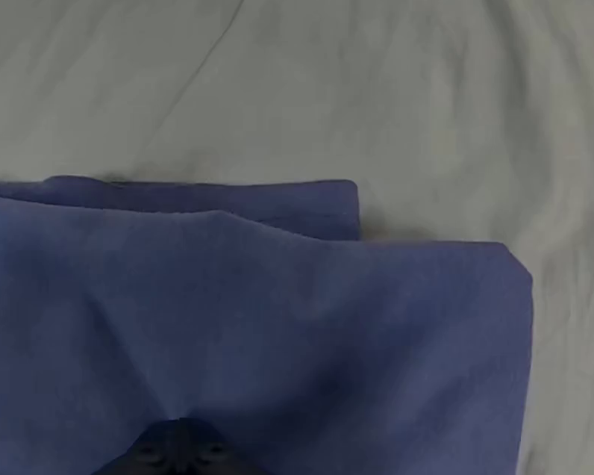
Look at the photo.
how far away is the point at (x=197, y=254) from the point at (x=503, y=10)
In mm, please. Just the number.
209
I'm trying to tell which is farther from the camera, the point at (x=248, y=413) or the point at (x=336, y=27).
point at (x=336, y=27)
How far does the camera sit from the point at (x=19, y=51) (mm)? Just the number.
194
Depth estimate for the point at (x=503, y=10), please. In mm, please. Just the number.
198
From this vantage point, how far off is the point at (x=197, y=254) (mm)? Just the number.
115
